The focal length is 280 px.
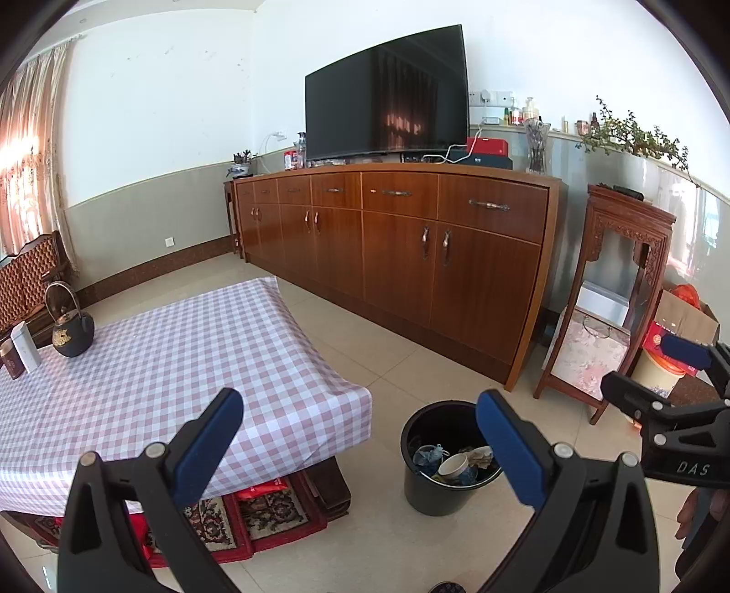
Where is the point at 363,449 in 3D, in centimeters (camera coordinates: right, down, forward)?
(2.2, 41.8, 77.4)

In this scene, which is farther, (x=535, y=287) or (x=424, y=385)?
(x=424, y=385)

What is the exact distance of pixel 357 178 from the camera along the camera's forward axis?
112.7 cm

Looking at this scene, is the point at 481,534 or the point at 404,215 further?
the point at 404,215

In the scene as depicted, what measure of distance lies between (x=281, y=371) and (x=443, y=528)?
0.575m

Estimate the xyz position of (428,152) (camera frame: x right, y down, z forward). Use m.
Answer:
(0.333, -0.733, 1.111)

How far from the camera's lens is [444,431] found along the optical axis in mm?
651

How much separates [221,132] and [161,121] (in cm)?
68.0

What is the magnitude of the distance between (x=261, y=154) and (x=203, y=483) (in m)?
2.929

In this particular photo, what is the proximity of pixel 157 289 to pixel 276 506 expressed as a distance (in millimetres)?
2271

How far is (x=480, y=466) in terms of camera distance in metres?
0.548

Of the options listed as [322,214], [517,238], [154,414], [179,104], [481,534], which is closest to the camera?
[154,414]

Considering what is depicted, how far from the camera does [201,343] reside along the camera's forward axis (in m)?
0.491

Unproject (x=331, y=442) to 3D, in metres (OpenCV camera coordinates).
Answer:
(-0.038, 0.202, 0.394)

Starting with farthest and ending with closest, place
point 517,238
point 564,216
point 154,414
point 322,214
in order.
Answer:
point 322,214 > point 564,216 > point 517,238 > point 154,414

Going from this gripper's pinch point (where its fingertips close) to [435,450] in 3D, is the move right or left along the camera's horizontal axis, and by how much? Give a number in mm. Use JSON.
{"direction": "right", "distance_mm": 193}

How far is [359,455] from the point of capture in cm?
75.1

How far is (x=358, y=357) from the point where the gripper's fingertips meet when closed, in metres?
1.059

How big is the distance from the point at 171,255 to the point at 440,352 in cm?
261.0

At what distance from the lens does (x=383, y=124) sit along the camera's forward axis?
119.9 centimetres

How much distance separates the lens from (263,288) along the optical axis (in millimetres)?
711

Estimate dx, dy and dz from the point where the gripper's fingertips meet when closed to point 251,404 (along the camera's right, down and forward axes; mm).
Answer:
(-146, 95, 225)

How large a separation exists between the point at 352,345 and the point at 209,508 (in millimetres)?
908

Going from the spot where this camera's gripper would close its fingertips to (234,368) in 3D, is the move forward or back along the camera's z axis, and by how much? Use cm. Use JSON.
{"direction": "forward", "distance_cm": 29.5}

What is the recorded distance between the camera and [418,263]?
3.513ft

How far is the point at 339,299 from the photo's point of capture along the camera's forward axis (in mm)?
1557
